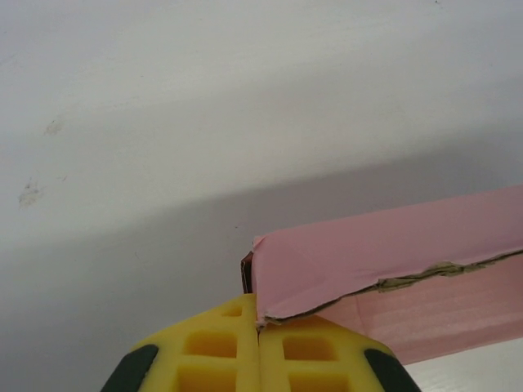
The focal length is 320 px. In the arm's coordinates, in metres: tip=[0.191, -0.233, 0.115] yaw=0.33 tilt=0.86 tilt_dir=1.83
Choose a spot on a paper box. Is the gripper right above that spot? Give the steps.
Paper box: at (368, 261)
Where the gripper would land: (265, 314)
Error right in the picture ≈ 0.026 m
Error up in the picture ≈ 0.012 m
Picture right, in the arm's axes = (cos(yaw), sin(yaw)) = (cos(0.33), sin(0.33)) = (0.946, 0.324)
Picture up, in the arm's axes = (-sin(yaw), cos(yaw)) = (-0.324, 0.946)
Move = error right × picture right + error up × picture up = 0.026 × (0.946, 0.324) + 0.012 × (-0.324, 0.946) = (0.021, 0.020) m
Goal = tip + move = (0.191, -0.233) + (0.021, 0.020) = (0.212, -0.213) m
Length of the move = √(0.021² + 0.020²) = 0.029 m
Lined up (within 0.02 m)? 0.029 ≥ 0.02, so no
